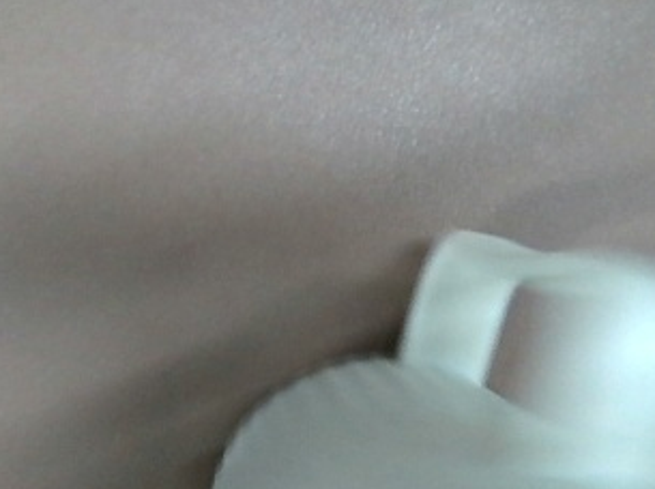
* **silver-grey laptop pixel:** can't see any silver-grey laptop
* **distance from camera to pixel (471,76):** 19.0 centimetres
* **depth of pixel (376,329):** 19.5 centimetres
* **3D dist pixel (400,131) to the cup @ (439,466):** 7.5 centimetres
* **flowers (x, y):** not in view
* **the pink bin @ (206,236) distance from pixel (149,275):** not in frame
